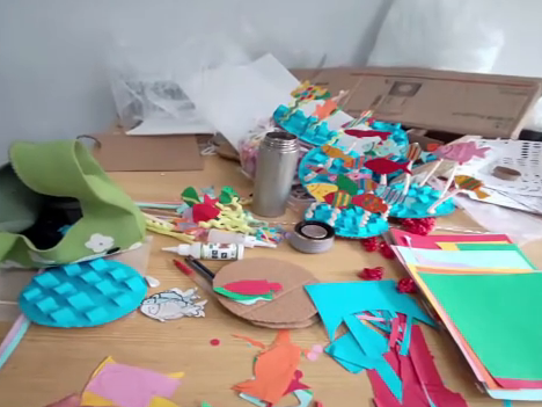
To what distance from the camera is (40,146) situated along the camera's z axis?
0.324m

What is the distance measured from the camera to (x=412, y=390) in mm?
350

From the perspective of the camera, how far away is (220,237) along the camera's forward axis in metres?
0.550

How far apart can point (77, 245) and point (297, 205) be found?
395 millimetres

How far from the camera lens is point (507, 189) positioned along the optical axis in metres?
0.828

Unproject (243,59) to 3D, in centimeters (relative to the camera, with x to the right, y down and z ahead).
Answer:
(-6.8, -43.2, 95.8)

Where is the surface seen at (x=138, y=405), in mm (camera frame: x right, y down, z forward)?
(-129, 260, 303)

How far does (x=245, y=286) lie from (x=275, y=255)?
102 mm

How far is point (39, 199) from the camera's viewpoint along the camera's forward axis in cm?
47.2

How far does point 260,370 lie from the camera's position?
355 mm

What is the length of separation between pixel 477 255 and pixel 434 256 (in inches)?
2.87

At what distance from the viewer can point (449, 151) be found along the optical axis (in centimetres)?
64.6

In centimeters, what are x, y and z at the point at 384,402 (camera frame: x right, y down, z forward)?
(11.8, 27.0, 33.3)

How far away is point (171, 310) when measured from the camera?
0.420 metres

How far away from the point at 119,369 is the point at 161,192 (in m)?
0.454

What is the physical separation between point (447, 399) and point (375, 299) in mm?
170

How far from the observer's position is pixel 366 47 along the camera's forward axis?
3.377 feet
